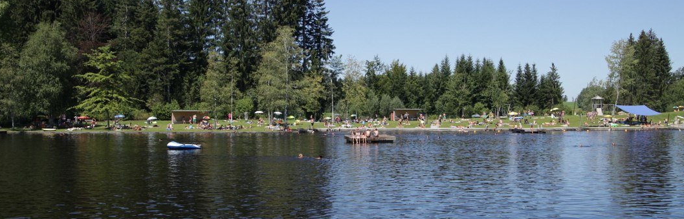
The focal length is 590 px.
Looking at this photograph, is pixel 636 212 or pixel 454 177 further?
pixel 454 177

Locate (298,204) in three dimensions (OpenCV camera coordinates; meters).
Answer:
(-2.32, 5.09, 31.56)

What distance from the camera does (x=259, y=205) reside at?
31.2 metres

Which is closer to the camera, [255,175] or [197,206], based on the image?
[197,206]

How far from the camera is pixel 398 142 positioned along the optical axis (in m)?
76.6

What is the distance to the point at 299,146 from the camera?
68.6 meters

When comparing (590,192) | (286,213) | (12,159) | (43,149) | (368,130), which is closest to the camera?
(286,213)

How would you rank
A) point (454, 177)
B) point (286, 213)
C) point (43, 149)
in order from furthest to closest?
point (43, 149), point (454, 177), point (286, 213)

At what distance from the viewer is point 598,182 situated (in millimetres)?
39755

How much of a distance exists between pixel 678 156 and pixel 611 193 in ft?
85.4

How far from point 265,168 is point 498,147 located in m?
32.3

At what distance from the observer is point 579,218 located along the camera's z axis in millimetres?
28196

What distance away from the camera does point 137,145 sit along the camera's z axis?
69.1m

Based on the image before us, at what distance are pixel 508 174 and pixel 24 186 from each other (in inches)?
1300

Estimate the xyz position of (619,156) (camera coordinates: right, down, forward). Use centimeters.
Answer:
(2678, 456, 5691)

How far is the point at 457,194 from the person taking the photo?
1372 inches

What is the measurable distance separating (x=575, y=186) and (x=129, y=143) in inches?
2129

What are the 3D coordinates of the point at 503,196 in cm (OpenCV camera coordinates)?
(936, 506, 3413)

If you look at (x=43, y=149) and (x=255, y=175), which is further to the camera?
(x=43, y=149)

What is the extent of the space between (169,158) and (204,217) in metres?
28.4

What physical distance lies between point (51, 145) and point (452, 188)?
51699mm

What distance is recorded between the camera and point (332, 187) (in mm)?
37482

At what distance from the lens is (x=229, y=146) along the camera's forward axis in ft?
222
